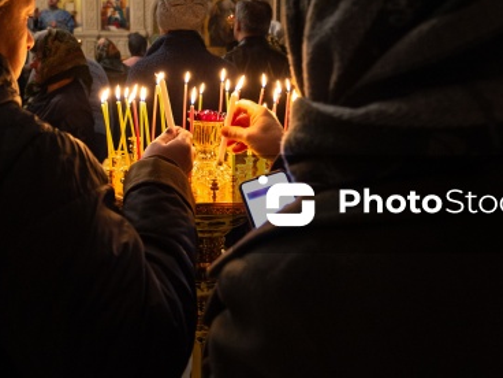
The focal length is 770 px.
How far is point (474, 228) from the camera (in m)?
1.401
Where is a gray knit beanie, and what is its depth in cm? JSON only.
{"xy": [181, 8], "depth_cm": 361.8}
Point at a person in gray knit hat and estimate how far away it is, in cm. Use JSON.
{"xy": [182, 48], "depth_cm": 359.6}
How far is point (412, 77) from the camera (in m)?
1.380
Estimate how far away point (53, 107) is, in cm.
370.6
